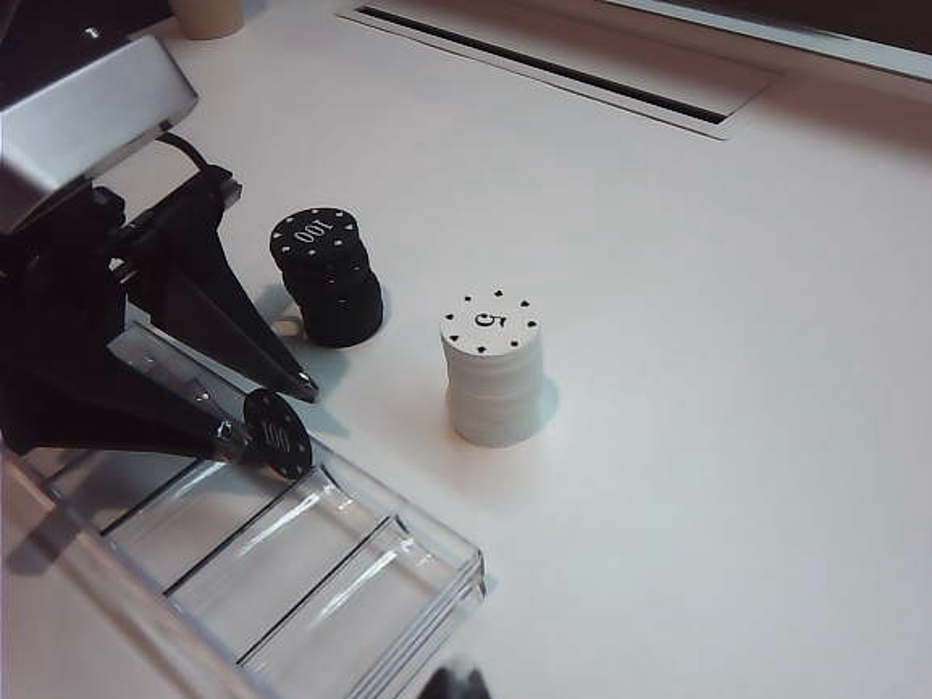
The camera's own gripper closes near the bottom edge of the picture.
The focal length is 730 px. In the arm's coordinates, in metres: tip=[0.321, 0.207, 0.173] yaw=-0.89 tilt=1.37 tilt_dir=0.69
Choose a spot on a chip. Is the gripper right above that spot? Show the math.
Chip: pixel (277, 436)
Going straight down, the gripper lands: below the picture
Error right in the picture ~ -0.094 m
Error up in the picture ~ 0.146 m
Picture right, in the arm's axes = (cos(yaw), sin(yaw)) = (cos(-0.89), sin(-0.89)) = (0.629, -0.777)
Picture up, in the arm's axes = (-sin(yaw), cos(yaw)) = (0.777, 0.629)
Move = error right * picture right + error up * picture up = -0.094 * (0.629, -0.777) + 0.146 * (0.777, 0.629) = (0.054, 0.165) m
Goal = tip + move = (0.321, 0.207) + (0.054, 0.165) = (0.375, 0.372) m
Distance to move = sqrt(0.054**2 + 0.165**2) = 0.174 m
Lined up (within 0.02 m)? 0.174 >= 0.02, so no
